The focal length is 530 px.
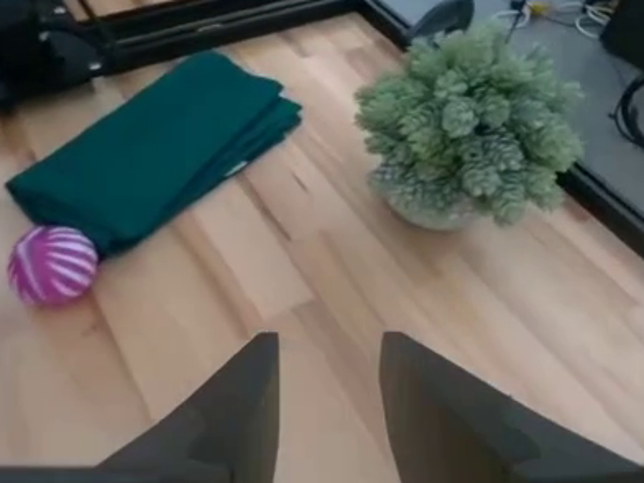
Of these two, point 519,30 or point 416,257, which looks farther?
point 519,30

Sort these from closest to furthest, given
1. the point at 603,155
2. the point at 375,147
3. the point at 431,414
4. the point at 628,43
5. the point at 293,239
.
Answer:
the point at 431,414
the point at 375,147
the point at 293,239
the point at 603,155
the point at 628,43

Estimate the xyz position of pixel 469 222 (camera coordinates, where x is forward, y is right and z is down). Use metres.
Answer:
(0.415, 0.111, -0.014)

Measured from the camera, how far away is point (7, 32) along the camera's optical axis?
1.431ft

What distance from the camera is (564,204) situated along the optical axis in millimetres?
473

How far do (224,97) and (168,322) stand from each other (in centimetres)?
22.7

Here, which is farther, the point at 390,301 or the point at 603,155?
the point at 603,155

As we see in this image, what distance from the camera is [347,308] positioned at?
38.2 centimetres

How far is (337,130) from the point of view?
499 mm

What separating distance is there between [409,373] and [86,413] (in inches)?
11.28

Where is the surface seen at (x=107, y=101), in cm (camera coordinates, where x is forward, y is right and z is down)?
(49.0, -20.1, -13.1)

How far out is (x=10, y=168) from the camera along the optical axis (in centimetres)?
42.6

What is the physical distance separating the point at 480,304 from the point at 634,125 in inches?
75.55

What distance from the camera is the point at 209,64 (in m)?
0.511

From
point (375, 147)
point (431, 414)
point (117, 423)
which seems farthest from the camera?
point (375, 147)

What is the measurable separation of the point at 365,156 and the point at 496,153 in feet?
0.534

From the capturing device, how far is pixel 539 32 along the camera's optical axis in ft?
7.824

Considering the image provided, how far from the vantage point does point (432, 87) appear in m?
0.365

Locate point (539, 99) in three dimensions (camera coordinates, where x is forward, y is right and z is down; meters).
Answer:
(0.346, 0.136, -0.089)

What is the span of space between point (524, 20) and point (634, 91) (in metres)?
0.688

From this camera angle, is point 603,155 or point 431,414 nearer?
point 431,414

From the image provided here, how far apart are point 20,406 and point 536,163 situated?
13.95 inches

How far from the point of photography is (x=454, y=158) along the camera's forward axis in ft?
1.139
